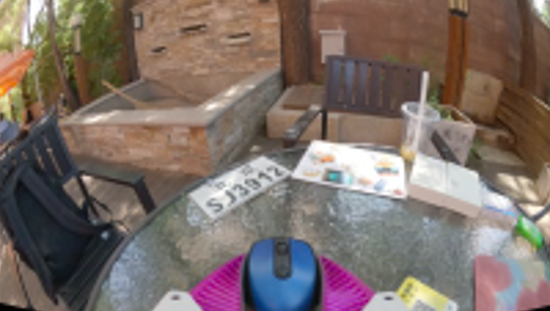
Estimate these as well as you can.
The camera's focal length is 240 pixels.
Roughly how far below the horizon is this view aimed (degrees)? 31°
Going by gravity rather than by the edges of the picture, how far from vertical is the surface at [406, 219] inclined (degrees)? 90°
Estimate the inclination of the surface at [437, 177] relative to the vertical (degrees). 90°
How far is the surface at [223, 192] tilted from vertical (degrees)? 89°
